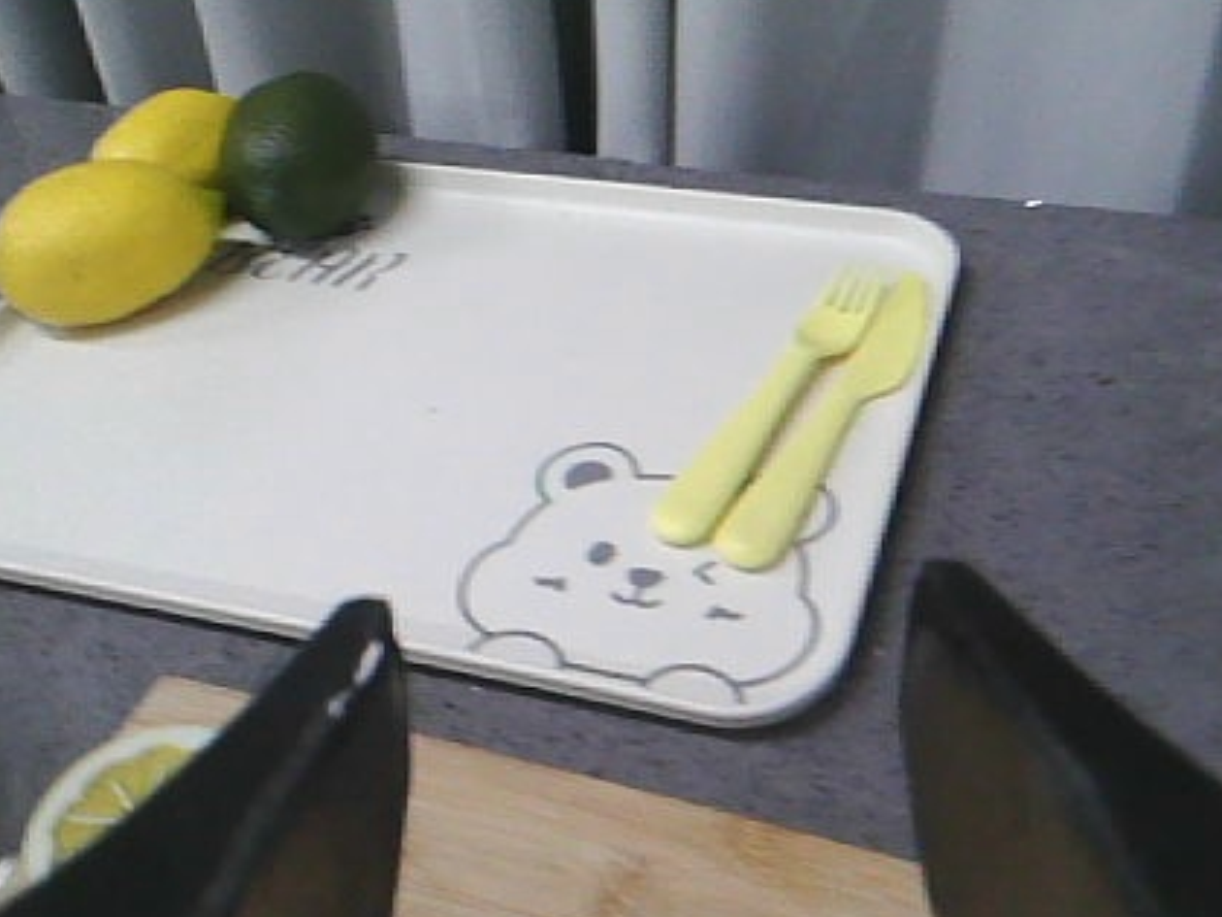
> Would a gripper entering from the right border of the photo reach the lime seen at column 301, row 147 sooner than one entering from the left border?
No
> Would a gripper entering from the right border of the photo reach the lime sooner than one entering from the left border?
No
